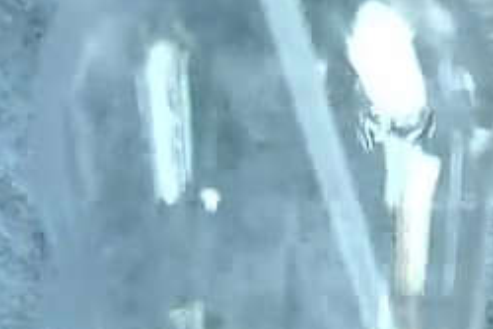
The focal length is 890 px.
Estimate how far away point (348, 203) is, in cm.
16.1
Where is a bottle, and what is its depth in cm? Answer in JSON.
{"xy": [174, 121], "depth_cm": 15.7}
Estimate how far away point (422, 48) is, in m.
0.181
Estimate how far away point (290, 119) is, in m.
0.158
